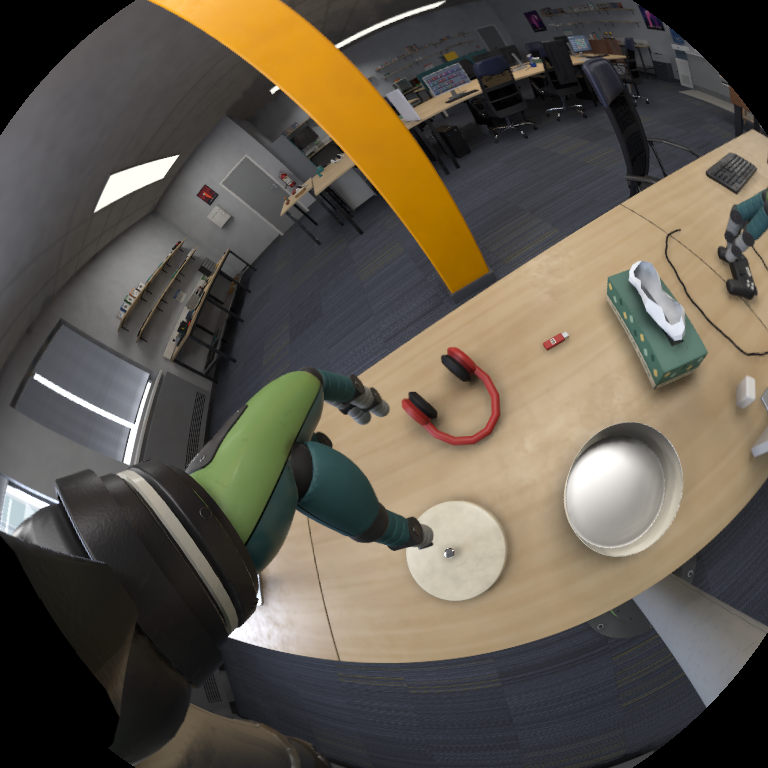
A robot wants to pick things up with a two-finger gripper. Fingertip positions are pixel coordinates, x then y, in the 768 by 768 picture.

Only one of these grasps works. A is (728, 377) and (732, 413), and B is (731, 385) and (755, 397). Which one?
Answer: B

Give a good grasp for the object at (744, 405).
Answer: [[740, 377], [747, 411]]

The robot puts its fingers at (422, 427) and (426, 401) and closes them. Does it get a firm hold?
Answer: No

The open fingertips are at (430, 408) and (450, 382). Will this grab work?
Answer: No

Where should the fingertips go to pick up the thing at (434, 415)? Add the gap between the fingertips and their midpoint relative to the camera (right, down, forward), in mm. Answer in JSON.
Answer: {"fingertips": [[414, 428], [436, 402]], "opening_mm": 70, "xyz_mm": [84, 64, 552]}

